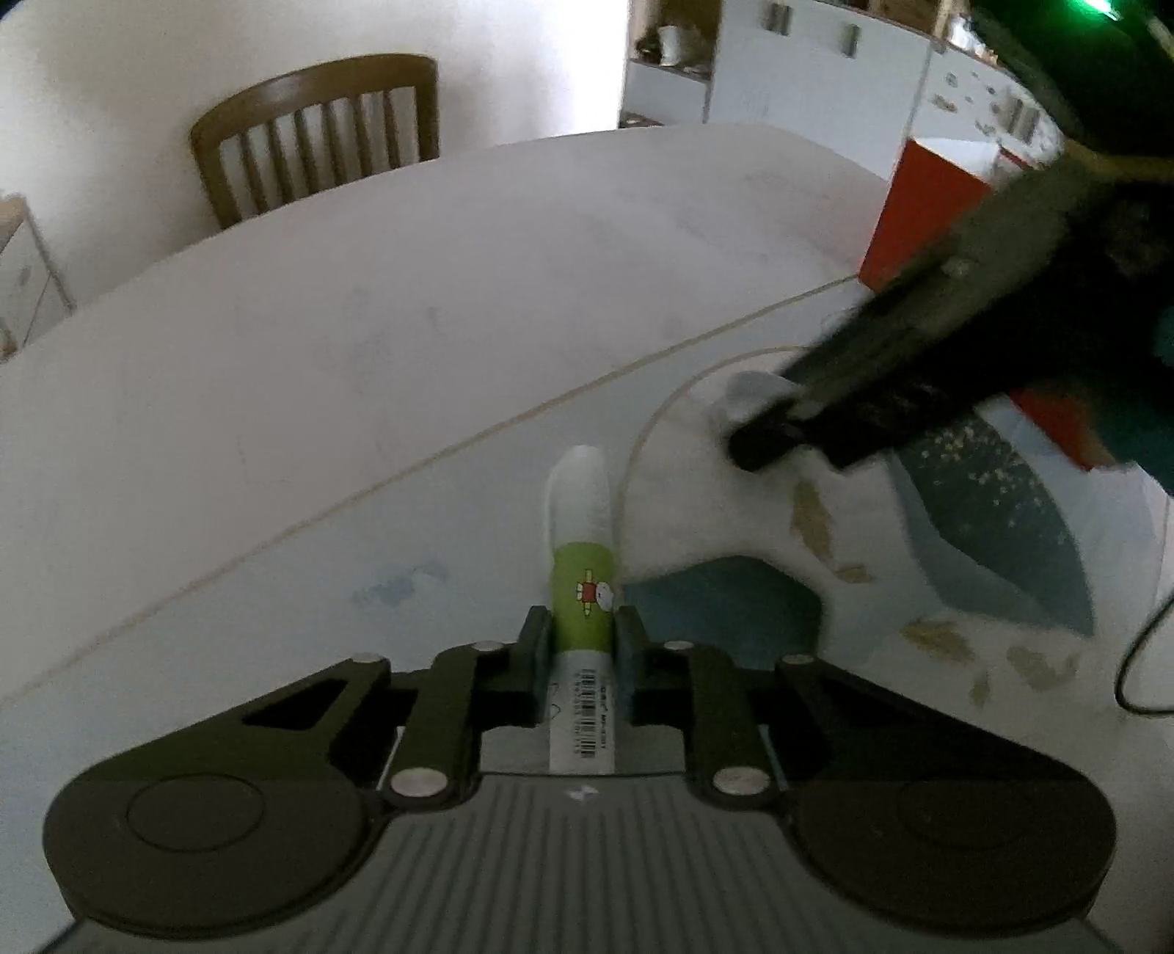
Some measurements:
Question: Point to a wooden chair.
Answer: x=323, y=131

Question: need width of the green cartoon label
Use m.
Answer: 0.016

